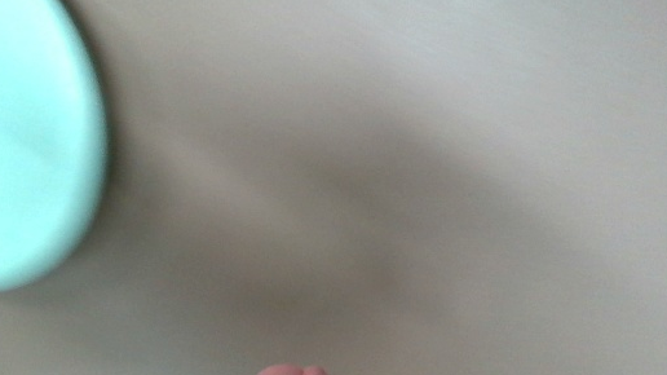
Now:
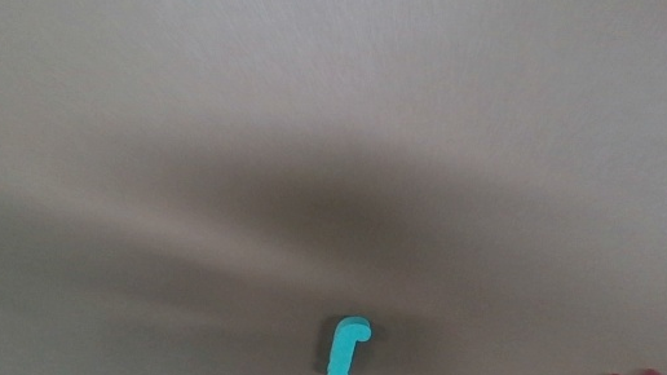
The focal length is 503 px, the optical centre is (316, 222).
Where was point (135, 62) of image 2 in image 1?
[415, 309]
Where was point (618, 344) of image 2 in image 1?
out of view
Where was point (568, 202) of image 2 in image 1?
out of view
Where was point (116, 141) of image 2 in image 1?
[378, 351]
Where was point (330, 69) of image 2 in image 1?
[553, 359]
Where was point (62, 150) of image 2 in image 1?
[336, 343]
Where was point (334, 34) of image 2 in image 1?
[567, 339]
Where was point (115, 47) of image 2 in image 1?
[406, 295]
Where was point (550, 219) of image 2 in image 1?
out of view
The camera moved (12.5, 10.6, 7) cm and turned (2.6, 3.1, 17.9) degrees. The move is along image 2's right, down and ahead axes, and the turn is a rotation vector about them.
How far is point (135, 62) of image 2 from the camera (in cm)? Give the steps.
Match in image 1: (415, 309)
Lens distortion: small
Corrected for the turn = (415, 309) rotated by (-2.6, -3.1, -17.9) degrees = (413, 301)
Parallax in x = 413 - 135 = 278 px
Pixels from centre = 413 - 316 = 97 px
Depth = (focal length × move right - pixels from centre × move ahead) / parallax = (503 × 12.5 - 97 × 7) / 278 = (6287.5 - 679) / 278 = 5608.5 / 278 = 20.2 cm
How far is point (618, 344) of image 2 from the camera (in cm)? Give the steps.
Match in image 1: out of view, so can't triangulate
Depth ≈ 23.3 cm
